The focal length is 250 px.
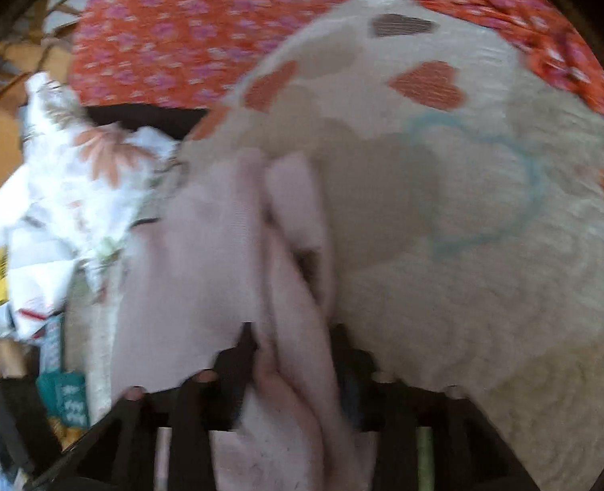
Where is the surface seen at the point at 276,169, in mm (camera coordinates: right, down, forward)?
(-17, -50, 157)

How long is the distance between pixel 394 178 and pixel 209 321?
5.43 inches

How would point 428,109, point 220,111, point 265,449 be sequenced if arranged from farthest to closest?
point 220,111 → point 428,109 → point 265,449

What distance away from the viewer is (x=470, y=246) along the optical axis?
99mm

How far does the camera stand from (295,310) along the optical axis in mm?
105

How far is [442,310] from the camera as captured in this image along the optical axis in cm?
9.8

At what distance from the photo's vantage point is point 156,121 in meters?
0.35

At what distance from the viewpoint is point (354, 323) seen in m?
0.12

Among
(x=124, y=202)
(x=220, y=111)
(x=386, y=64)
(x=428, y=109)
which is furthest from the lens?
(x=124, y=202)

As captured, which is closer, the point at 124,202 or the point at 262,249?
the point at 262,249

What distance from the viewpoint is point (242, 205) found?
0.14 meters

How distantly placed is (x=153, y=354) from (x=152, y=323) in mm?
26

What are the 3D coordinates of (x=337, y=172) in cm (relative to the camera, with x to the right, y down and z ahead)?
(2.4, -4.8, 15.6)

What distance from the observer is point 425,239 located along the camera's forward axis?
11.4cm

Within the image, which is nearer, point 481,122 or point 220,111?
point 481,122

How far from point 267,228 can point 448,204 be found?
9.9cm

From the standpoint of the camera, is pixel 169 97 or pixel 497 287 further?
pixel 169 97

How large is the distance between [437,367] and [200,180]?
223 mm

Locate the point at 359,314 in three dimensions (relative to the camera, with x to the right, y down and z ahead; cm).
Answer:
(3.0, 3.5, 12.1)

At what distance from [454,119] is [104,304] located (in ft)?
2.18

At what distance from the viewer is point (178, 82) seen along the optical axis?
0.32 m

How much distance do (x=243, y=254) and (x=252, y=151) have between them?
0.09 metres

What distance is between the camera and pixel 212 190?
0.18 m
